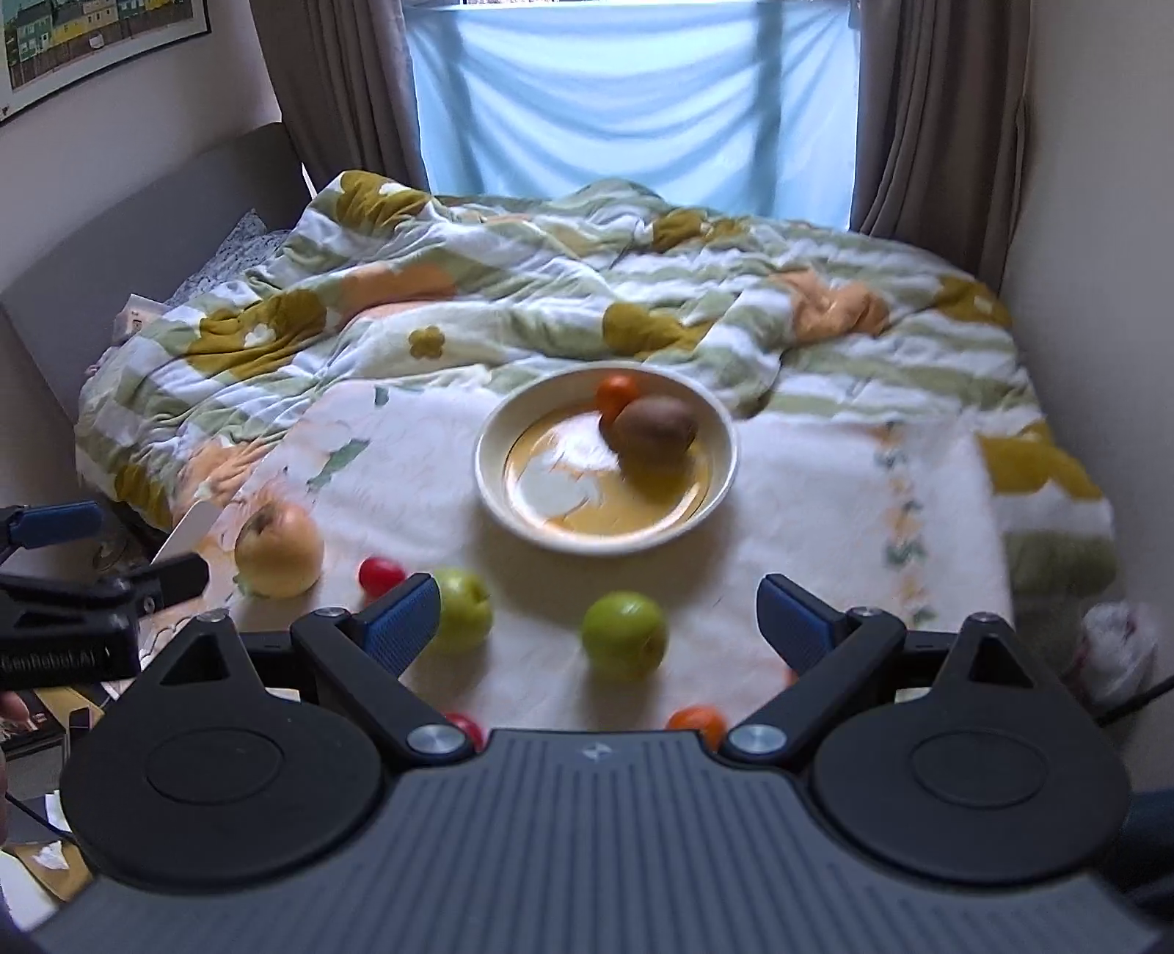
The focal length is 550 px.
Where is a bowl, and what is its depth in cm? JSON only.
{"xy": [569, 392], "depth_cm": 47.3}
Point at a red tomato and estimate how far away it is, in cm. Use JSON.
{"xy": [381, 568], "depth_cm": 34.9}
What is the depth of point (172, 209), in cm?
100.7
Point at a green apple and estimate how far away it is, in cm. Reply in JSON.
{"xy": [625, 630], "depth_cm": 28.2}
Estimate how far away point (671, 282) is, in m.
1.01
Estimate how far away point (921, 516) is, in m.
0.37
